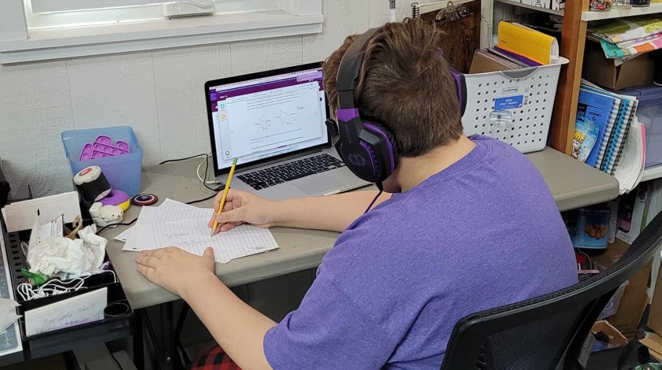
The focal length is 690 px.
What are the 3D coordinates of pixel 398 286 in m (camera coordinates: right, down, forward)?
(0.09, 0.13, 0.90)

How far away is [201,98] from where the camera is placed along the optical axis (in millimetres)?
1938

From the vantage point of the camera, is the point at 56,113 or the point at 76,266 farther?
the point at 56,113

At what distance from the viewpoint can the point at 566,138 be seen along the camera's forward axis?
78.0 inches

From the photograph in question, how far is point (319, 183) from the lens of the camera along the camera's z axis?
68.1 inches

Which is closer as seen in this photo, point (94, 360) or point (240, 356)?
point (240, 356)

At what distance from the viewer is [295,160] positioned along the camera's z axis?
1861 millimetres

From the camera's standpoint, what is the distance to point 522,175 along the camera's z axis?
1.02 meters

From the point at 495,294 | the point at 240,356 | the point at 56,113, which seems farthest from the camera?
the point at 56,113

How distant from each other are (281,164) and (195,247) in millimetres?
473

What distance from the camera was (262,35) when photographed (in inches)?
76.4

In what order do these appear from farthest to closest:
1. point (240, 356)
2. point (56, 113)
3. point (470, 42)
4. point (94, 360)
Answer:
point (470, 42) → point (56, 113) → point (94, 360) → point (240, 356)

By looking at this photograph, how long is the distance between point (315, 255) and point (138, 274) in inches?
14.1

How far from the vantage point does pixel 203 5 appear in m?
1.93

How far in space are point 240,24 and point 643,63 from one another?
115 cm

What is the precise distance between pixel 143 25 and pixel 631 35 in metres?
1.32

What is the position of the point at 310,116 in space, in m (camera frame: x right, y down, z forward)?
(-0.06, -0.19, 1.87)

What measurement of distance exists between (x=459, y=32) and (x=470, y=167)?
1.16 m

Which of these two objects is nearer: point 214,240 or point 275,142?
point 214,240

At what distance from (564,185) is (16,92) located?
4.53 feet

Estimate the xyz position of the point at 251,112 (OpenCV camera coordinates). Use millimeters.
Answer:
(-203, -185, 1775)

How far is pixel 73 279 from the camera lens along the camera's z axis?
4.06 feet

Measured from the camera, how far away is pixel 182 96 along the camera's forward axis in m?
1.91
